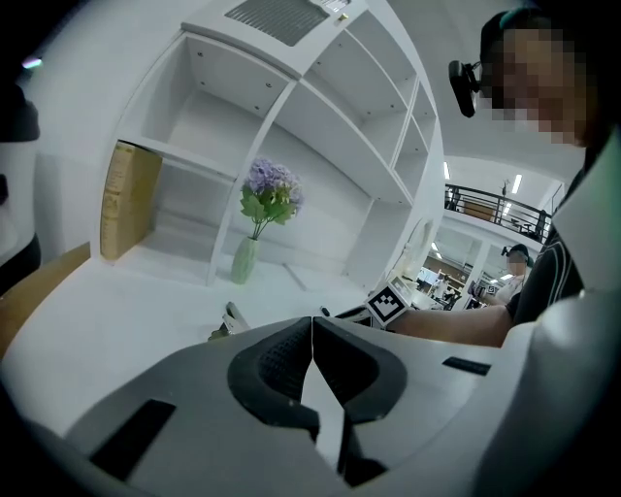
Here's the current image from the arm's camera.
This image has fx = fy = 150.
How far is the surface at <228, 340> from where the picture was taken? 2.7 inches
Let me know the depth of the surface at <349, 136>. 14.7 inches
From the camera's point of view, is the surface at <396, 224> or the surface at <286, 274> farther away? the surface at <396, 224>
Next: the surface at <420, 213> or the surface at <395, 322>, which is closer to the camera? the surface at <395, 322>
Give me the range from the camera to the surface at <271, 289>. 16.5 inches
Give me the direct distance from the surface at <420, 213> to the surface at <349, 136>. 54.8 inches
